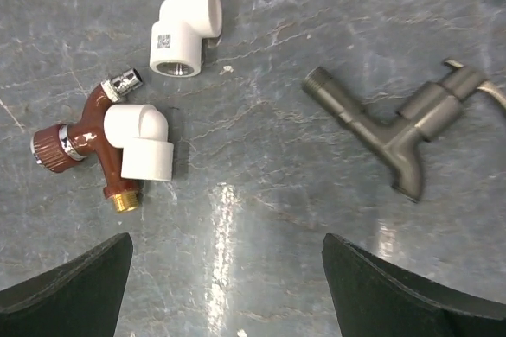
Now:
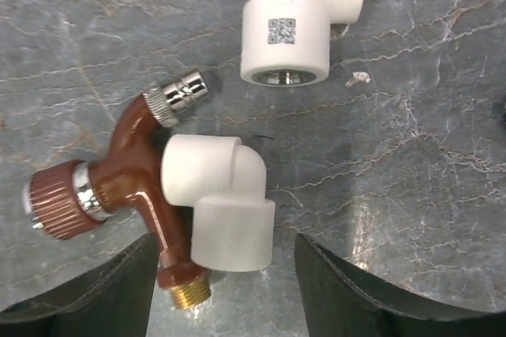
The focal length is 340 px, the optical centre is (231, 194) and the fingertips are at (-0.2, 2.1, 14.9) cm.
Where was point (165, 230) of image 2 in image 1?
[109, 162]
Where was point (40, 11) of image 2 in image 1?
[52, 40]
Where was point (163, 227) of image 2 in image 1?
[108, 161]
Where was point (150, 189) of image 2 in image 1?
[101, 139]
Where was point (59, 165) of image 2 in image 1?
[51, 126]
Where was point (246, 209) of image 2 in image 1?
[148, 143]
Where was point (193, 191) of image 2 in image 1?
[121, 136]
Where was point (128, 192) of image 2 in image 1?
[89, 141]
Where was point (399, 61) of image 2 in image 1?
[249, 58]
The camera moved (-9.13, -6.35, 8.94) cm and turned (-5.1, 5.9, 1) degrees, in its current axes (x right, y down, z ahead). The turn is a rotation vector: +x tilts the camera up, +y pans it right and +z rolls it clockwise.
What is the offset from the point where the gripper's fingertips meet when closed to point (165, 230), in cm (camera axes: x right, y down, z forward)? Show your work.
In image 1: (109, 162)
Lens distortion: small
Without the rotation = (109, 162) rotated by (5.1, -5.9, -1) degrees = (65, 132)
Disparity in x = 65 - 165 = -100 px
Pixels from centre = 65 - 231 = -166 px
Depth = (focal length × move right - pixels from centre × move ahead) / disparity = (340 × (-9.13) - (-166) × 8.94) / (-100) = (-3104.2 - (-1484.04)) / (-100) = -1620.16 / (-100) = 16.2 cm
Right of the camera = (x - centre x) × depth / focal length = (165 - 231) × 16.2 / 340 = -3.1 cm
Down from the camera = (y - centre y) × depth / focal length = (230 - 194) × 16.2 / 340 = 1.7 cm
Offset = (right, down, depth) - fingertips = (-3.1, 1.7, 16.2) - (-0.2, 2.1, 14.9) = (-2.9, -0.4, 1.3) cm
Would closing now pinch that exact spot? maybe
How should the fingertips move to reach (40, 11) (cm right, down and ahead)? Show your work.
In image 1: (52, 40)
Lens distortion: small
Without the rotation = (52, 40) rotated by (5.1, -5.9, -1) degrees = (-9, -6)
Disparity in x = -9 - 40 = -49 px
Pixels from centre = -9 - 231 = -240 px
Depth = (focal length × move right - pixels from centre × move ahead) / disparity = (340 × (-9.13) - (-240) × 8.94) / (-49) = (-3104.2 - (-2145.6)) / (-49) = -958.6 / (-49) = 19.6 cm
Right of the camera ≈ -11.2 cm
Down from the camera ≈ -10.7 cm
Offset = (right, down, depth) - fingertips = (-11.2, -10.7, 19.6) - (-0.2, 2.1, 14.9) = (-11.0, -12.8, 4.7) cm
Would closing now pinch that exact spot? no
